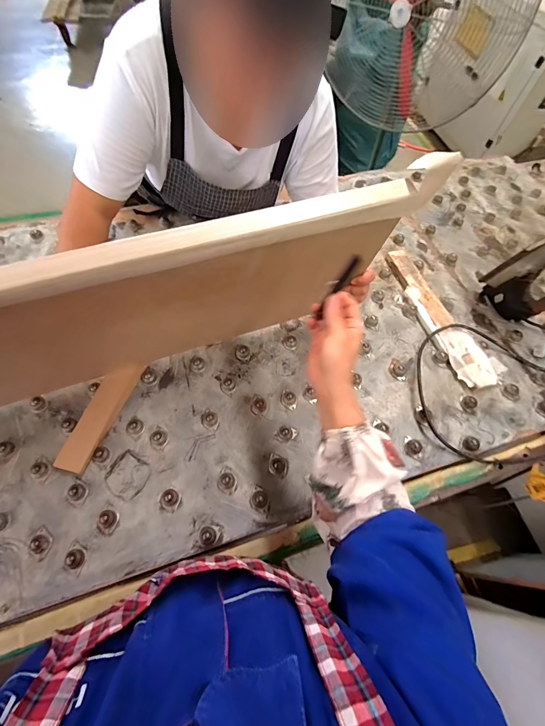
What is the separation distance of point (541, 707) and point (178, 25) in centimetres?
191.5

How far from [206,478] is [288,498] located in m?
0.147

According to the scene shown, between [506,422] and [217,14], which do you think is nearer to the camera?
[217,14]

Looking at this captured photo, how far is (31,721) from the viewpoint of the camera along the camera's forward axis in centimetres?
20.4

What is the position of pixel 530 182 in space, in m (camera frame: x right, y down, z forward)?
(0.832, -0.581, 1.063)

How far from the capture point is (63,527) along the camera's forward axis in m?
0.529

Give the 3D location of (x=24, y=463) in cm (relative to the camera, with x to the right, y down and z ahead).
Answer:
(-43.4, 17.6, 57.6)

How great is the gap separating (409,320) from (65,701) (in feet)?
2.558

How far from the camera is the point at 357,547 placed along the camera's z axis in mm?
333

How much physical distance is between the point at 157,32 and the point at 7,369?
665 millimetres

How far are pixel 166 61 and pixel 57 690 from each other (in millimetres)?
778

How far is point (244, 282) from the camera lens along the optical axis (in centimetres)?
49.4

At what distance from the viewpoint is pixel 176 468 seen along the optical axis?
582 mm

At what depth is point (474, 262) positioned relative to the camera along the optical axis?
0.869m

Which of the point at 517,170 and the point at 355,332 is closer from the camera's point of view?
the point at 355,332

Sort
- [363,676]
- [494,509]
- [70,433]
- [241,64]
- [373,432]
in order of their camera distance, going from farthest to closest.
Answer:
1. [494,509]
2. [70,433]
3. [241,64]
4. [373,432]
5. [363,676]

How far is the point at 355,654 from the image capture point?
9.53 inches

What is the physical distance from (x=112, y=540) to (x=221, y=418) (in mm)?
259

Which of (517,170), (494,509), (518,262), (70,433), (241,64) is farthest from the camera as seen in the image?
(494,509)

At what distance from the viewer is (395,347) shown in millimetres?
729

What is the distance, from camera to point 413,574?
300 millimetres

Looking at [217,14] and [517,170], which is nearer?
[217,14]

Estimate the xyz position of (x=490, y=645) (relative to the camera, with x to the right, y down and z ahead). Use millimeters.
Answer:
(799, 1038, 1209)
